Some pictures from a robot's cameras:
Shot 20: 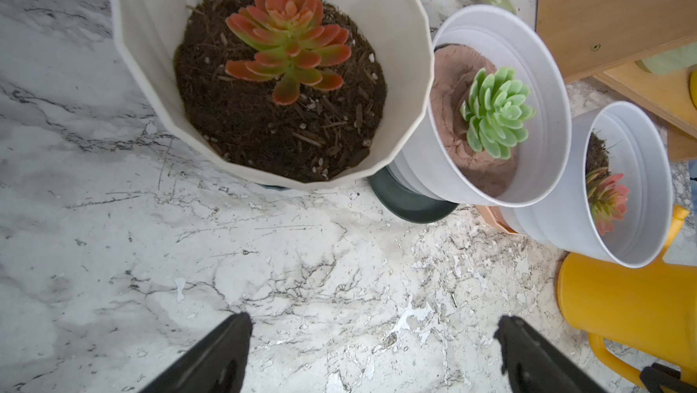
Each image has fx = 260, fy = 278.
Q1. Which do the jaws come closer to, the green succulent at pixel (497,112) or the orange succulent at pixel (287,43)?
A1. orange succulent

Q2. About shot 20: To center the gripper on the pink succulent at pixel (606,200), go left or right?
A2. right

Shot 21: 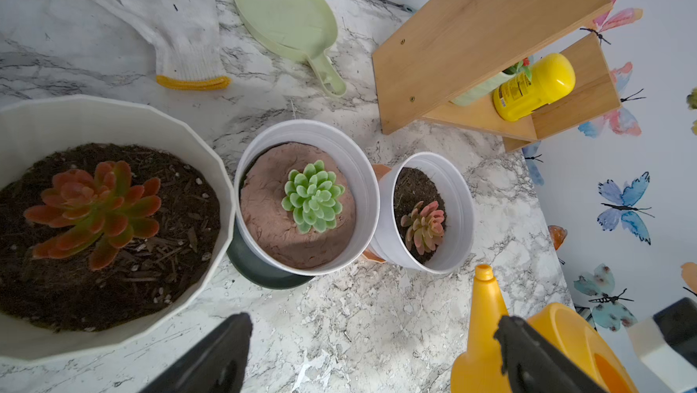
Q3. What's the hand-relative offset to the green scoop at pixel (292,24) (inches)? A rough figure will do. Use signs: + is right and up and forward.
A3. -5, 4, 16

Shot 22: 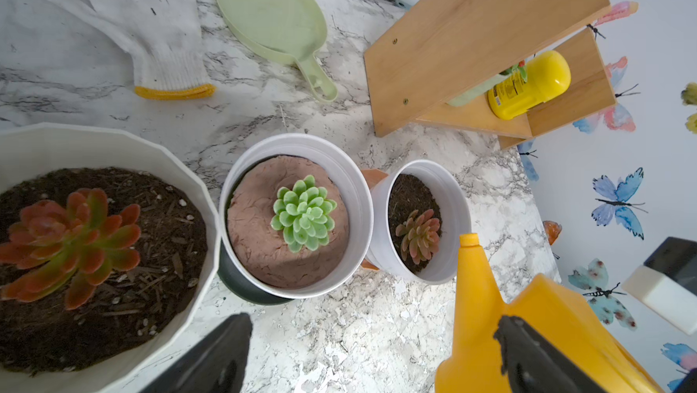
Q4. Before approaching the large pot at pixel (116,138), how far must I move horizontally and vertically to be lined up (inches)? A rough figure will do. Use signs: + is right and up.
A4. -6, 1

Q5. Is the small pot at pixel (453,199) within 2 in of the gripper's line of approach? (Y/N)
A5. N.

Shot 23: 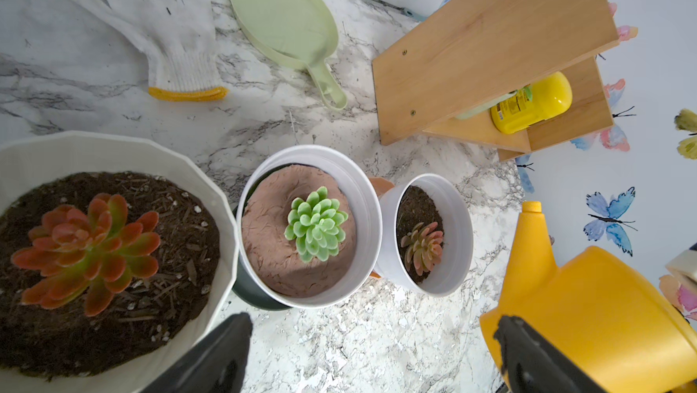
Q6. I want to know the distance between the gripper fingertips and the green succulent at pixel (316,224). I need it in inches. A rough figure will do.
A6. 6

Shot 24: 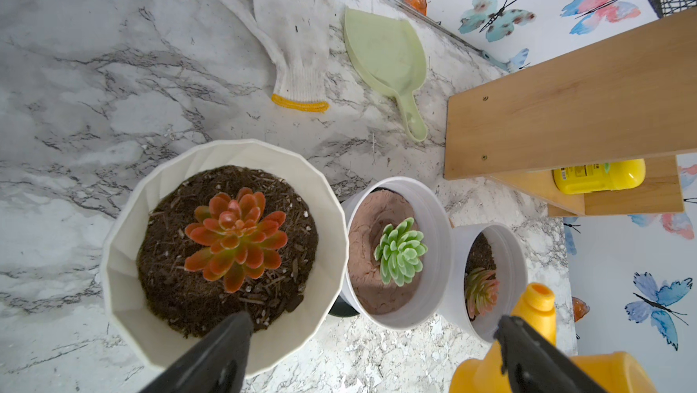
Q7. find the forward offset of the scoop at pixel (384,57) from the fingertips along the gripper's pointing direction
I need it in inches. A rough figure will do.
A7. 15

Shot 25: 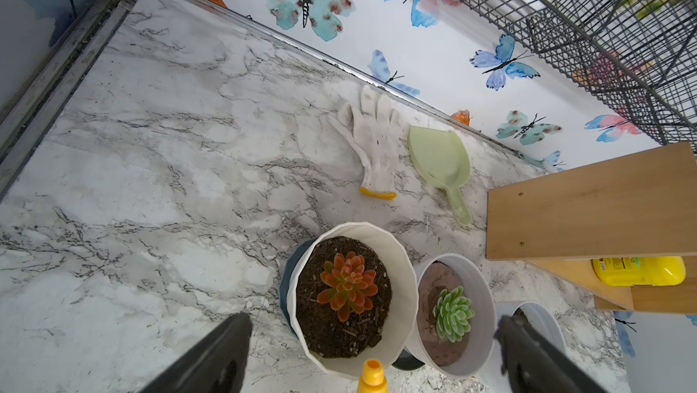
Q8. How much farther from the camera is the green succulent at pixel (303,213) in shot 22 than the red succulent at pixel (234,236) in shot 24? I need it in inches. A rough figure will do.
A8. 2

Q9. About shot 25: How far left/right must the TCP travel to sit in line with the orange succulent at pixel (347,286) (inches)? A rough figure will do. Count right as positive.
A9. -1

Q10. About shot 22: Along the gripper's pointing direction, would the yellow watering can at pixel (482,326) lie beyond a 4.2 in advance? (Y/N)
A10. N.

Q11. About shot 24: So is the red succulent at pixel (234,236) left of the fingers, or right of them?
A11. left

